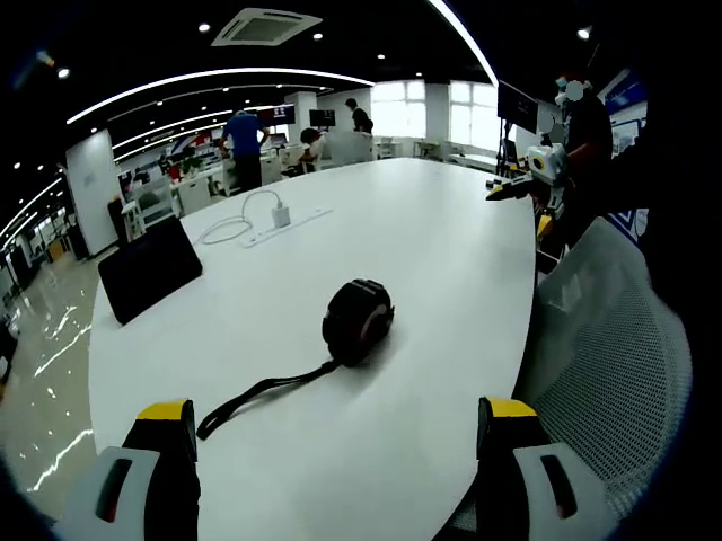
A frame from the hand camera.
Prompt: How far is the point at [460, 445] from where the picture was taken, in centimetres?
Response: Depth: 17.8cm.

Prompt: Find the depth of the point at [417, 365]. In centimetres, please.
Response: I'd estimate 26.4cm.

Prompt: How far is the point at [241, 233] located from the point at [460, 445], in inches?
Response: Around 26.2in.

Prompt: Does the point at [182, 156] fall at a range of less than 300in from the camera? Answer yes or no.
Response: yes

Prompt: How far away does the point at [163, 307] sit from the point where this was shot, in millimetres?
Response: 373mm or so.

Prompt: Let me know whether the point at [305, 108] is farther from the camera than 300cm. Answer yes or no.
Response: yes

